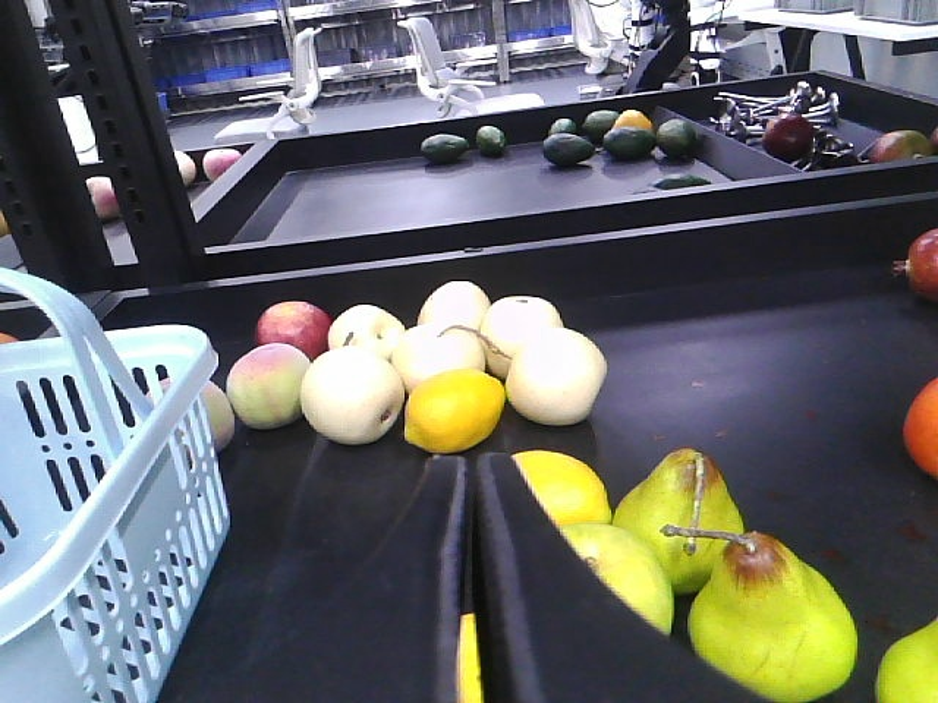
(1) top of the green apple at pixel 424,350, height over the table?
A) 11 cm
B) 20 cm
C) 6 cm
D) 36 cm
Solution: C
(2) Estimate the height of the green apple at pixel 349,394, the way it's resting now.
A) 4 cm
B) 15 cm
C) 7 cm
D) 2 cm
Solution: C
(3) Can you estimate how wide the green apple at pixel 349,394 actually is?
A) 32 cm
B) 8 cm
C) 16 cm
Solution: B
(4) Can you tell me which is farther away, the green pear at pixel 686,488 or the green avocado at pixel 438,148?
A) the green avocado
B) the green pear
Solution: A
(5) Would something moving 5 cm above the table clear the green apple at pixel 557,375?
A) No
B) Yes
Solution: A
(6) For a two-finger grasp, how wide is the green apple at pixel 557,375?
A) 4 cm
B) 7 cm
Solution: B
